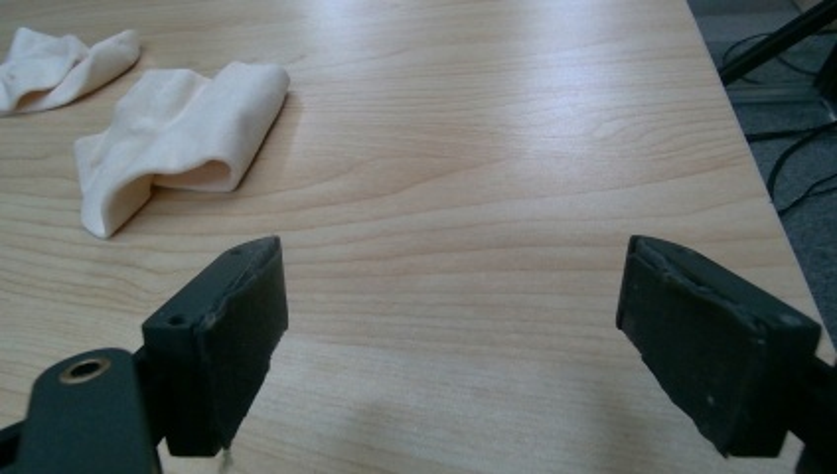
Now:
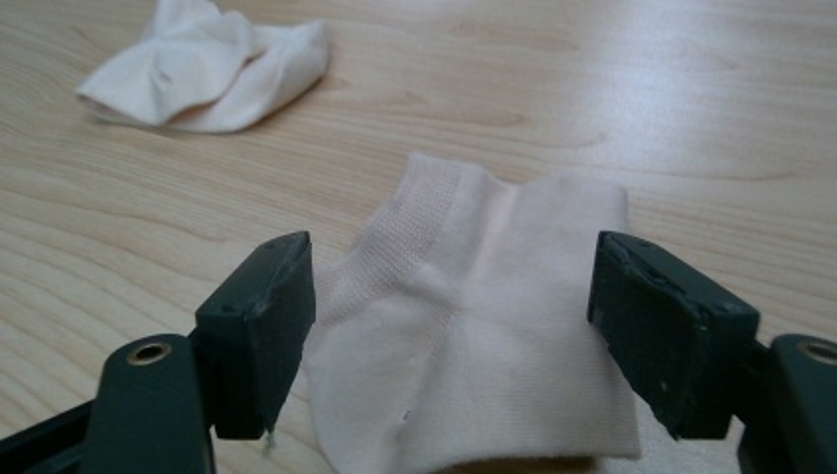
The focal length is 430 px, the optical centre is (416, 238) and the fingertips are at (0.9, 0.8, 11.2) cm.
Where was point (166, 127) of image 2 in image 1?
[18, 112]
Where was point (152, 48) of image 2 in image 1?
[10, 65]
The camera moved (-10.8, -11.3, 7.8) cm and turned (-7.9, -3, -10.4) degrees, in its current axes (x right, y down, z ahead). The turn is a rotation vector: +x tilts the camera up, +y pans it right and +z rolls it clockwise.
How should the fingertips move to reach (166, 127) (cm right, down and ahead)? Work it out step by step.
Match in image 1: (18, 112)
Lens distortion: small
Corrected for the turn = (18, 112) rotated by (7.9, 3, 10.4) degrees = (69, -19)
Disparity in y = -19 - 127 = -146 px
Pixels from centre = -19 - 238 = -257 px
Depth = (focal length · move down - pixels from centre · move ahead) / disparity = (430 · (-11.3) - (-257) · 7.8) / (-146) = (-4859 - (-2004.6)) / (-146) = -2854.4 / (-146) = 19.6 cm
Right of the camera = (x - centre x) · depth / focal length = (166 - 416) · 19.6 / 430 = -11.4 cm
Down from the camera = (y - centre y) · depth / focal length = (127 - 238) · 19.6 / 430 = -5.1 cm
From the fingertips = (right, down, depth) - fingertips = (-11.4, -5.1, 19.6) - (0.9, 0.8, 11.2) = (-12.3, -5.9, 8.4) cm
Between the fingers? no
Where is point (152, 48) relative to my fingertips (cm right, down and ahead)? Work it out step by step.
Match in image 1: (10, 65)
Lens distortion: small
Corrected for the turn = (10, 65) rotated by (7.9, 3, 10.4) degrees = (65, -71)
Disparity in y = -71 - 48 = -119 px
Pixels from centre = -71 - 238 = -309 px
Depth = (focal length · move down - pixels from centre · move ahead) / disparity = (430 · (-11.3) - (-309) · 7.8) / (-119) = (-4859 - (-2410.2)) / (-119) = -2448.8 / (-119) = 20.6 cm
Right of the camera ≈ -12.8 cm
Down from the camera ≈ -9.2 cm
From the fingertips = (right, down, depth) - fingertips = (-12.8, -9.2, 20.6) - (0.9, 0.8, 11.2) = (-13.7, -10.0, 9.4) cm
Between the fingers? no
